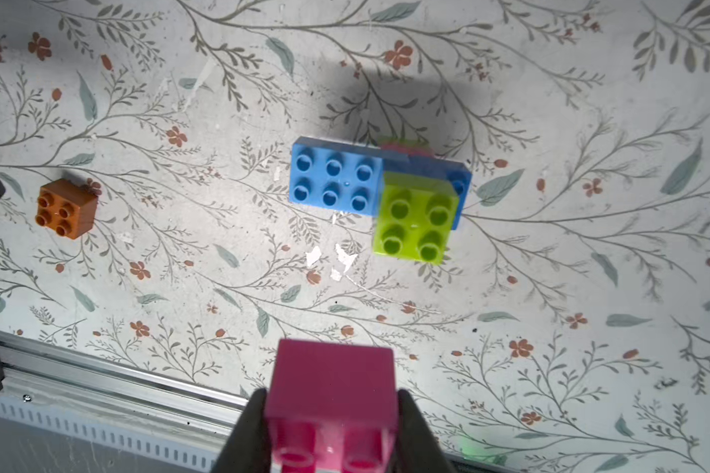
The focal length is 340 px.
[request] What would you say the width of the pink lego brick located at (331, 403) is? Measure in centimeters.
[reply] 3
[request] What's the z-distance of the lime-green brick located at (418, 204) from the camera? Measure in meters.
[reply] 0.14
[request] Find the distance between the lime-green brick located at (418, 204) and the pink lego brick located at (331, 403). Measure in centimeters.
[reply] 9
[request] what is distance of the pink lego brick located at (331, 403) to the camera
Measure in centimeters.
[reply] 8
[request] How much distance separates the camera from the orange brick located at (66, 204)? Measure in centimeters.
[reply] 26
